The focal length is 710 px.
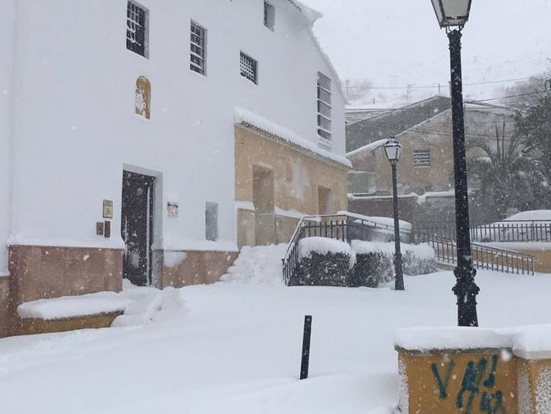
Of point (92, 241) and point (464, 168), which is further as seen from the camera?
point (92, 241)

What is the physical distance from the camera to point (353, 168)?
40697mm

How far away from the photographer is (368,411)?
17.1 ft

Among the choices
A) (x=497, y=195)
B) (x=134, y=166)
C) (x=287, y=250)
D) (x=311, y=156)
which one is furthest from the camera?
(x=497, y=195)

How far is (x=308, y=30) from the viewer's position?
2237 centimetres

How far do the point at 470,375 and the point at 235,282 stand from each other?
1099 centimetres

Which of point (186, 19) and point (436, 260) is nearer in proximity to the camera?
point (186, 19)

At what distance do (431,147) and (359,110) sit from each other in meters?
15.3

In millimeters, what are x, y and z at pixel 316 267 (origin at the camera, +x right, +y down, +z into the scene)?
(911, 1331, 15698)

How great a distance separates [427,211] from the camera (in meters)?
38.3

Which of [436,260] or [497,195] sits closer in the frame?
[436,260]

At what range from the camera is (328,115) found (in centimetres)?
2418

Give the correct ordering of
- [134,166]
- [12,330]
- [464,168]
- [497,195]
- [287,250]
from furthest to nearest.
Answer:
[497,195]
[287,250]
[134,166]
[12,330]
[464,168]

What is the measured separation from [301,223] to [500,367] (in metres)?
12.8

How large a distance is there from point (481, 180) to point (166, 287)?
25078 millimetres

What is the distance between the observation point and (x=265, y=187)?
18.7 metres

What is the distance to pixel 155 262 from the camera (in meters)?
14.0

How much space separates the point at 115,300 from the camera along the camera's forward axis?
11.7 metres

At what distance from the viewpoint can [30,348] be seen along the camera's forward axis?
9202mm

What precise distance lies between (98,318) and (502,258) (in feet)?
51.1

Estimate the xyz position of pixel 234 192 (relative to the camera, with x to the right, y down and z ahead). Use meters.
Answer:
(-0.96, -0.35, 16.86)

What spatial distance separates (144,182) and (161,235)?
1134 millimetres

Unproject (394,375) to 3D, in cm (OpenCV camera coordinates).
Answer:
(100, 141, 601)
